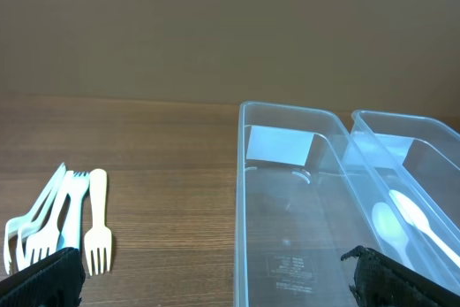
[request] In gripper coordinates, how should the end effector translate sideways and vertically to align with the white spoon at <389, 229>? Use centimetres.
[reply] Right 17.5 centimetres, down 12.1 centimetres.
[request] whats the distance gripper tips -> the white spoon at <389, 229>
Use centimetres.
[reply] 26.7 centimetres.
